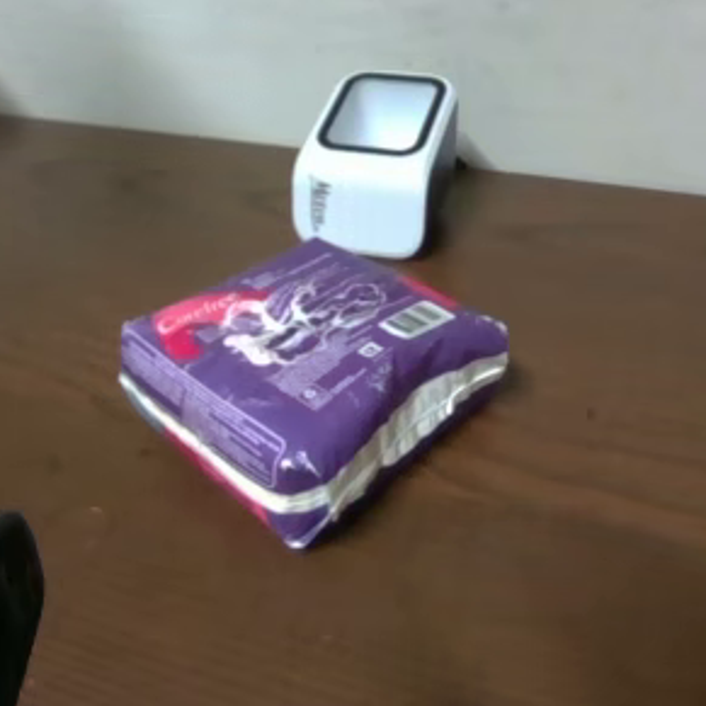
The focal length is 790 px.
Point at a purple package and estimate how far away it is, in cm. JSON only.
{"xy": [299, 372], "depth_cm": 30.6}
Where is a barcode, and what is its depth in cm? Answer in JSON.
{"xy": [423, 316], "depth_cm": 33.9}
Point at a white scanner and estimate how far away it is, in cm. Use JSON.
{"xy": [374, 161], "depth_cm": 47.8}
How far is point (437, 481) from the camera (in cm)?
33.5
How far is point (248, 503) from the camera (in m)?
0.30
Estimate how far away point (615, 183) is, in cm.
60.0
